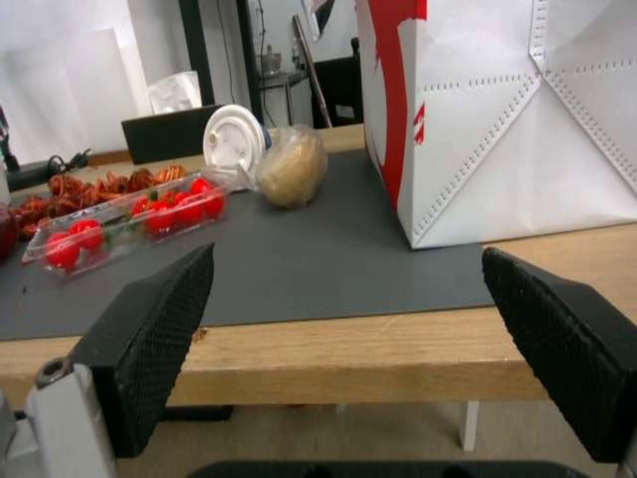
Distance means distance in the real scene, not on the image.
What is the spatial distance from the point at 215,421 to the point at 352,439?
0.500 m

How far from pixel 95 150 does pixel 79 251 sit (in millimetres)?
657

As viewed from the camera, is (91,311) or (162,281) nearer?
(162,281)

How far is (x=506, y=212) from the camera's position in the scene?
0.837 ft

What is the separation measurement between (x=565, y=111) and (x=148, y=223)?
0.390m

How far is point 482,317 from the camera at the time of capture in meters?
0.194

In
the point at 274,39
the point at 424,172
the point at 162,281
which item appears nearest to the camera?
the point at 162,281

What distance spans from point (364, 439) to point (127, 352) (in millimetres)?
1112

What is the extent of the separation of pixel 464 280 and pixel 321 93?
2556mm

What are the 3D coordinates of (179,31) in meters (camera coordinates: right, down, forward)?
(-0.420, -0.470, 0.961)

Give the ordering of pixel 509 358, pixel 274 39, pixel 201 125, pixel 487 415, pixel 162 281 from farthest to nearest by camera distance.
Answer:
pixel 274 39
pixel 487 415
pixel 201 125
pixel 509 358
pixel 162 281

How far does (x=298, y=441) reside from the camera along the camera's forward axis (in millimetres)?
1078

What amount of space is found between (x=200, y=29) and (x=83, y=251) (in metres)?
0.740

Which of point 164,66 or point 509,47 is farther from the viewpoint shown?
point 164,66

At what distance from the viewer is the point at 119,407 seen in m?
0.067

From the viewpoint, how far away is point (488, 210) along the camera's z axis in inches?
10.05

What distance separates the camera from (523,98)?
0.235 meters

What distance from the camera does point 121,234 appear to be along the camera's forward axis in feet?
1.097

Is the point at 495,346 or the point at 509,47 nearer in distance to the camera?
the point at 495,346

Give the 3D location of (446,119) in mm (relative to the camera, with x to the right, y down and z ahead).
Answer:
(93, -66, 234)

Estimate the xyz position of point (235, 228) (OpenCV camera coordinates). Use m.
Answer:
(-0.094, -0.010, 0.364)

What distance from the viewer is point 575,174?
0.248m

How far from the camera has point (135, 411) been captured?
0.071 metres
